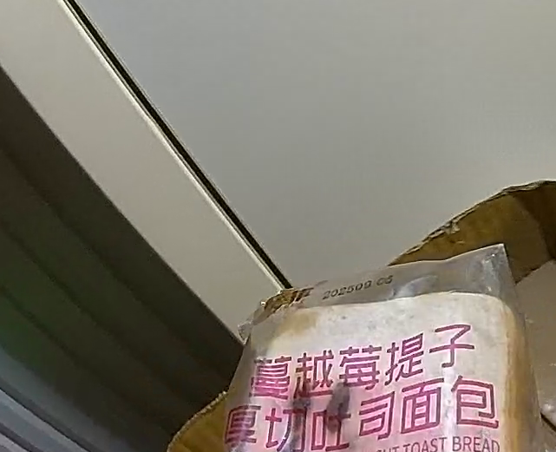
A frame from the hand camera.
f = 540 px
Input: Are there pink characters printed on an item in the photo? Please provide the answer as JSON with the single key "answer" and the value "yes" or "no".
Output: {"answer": "yes"}
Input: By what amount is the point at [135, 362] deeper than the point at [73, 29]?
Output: about 8.4 in
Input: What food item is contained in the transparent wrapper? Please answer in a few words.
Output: Sliced toast bread
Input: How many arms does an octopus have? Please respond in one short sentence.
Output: An octopus has eight arms.
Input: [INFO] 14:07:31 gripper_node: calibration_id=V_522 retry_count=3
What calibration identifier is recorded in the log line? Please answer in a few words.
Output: V_522
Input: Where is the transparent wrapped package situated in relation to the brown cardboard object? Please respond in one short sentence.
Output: The wrapped package is in the brown cardboard box.
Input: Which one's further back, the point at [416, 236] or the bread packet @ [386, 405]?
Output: the point at [416, 236]
